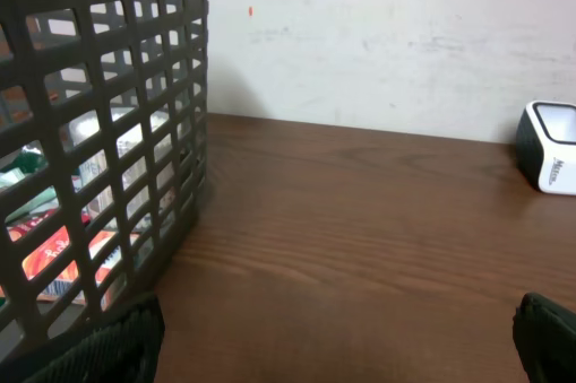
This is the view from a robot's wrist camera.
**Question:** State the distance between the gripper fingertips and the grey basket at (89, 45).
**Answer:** Looks like 17 cm.

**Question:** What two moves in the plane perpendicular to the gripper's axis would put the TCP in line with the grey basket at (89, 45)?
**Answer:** It's 12 cm to the left and 5 cm up in the gripper's frame.

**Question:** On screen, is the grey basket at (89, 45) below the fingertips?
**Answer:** No.

